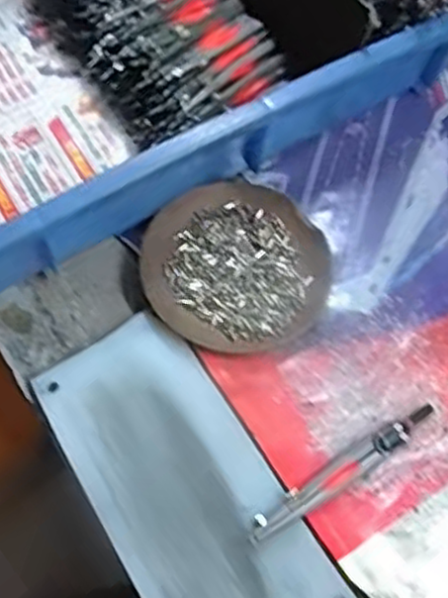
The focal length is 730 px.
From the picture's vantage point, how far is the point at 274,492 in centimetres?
40.2

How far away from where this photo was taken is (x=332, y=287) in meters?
0.461

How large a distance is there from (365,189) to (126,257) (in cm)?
17.0

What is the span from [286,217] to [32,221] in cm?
17.2

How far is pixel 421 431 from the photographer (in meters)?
0.429

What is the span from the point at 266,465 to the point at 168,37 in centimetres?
27.9

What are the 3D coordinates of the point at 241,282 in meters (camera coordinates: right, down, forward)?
(0.010, -0.011, 0.455)

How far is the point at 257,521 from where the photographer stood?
1.291 feet

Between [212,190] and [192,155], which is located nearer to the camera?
[192,155]

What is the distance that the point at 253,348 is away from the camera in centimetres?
43.7

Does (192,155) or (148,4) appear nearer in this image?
(192,155)

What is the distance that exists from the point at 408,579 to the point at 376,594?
2.2 cm

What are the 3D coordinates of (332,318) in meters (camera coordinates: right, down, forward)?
(0.066, 0.011, 0.454)

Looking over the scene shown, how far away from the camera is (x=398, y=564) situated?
402 millimetres

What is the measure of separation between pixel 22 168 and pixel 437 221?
283mm

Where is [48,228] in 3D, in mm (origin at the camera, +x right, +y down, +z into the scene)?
(-96, -39, 390)

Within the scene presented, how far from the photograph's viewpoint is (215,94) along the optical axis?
47.0 cm

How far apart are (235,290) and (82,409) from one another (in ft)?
0.386

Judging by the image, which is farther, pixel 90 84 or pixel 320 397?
pixel 90 84

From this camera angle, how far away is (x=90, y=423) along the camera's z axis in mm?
413

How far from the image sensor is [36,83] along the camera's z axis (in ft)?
1.702
